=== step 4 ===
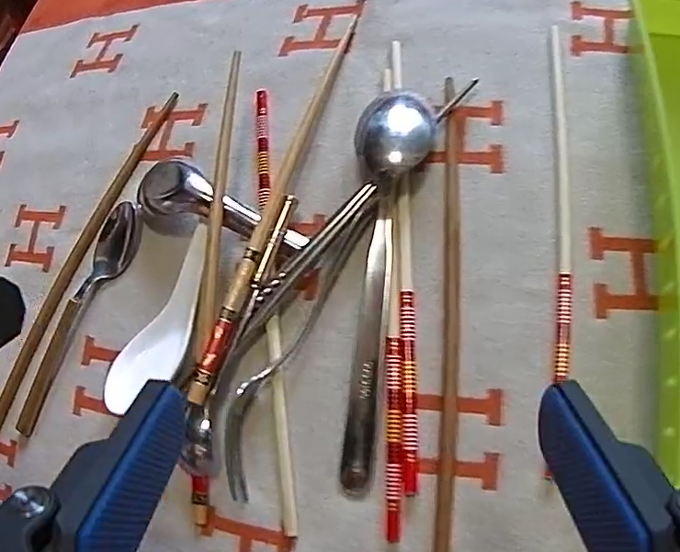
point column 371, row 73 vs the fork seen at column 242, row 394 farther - point column 371, row 73
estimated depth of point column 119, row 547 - 3 inches
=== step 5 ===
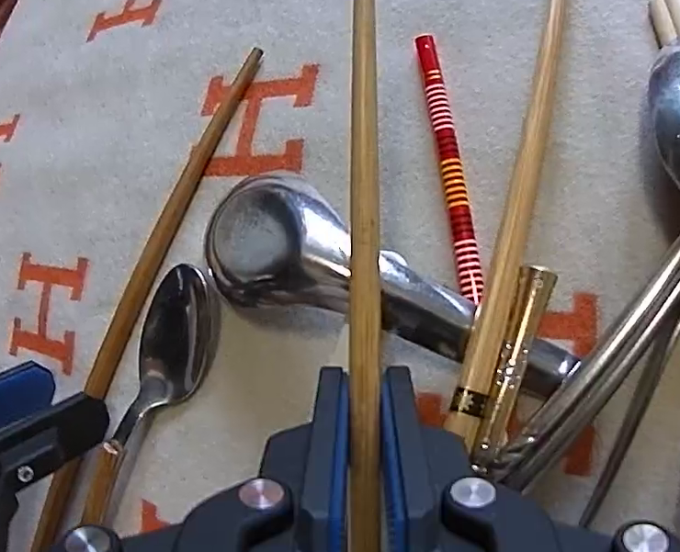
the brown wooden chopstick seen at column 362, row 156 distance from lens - 5 inches
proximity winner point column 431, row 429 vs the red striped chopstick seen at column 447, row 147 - point column 431, row 429
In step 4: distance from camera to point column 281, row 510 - 9 inches
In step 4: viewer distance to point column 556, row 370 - 9 inches
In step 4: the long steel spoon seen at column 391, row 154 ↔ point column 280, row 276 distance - 3 inches
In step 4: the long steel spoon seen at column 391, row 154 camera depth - 10 inches
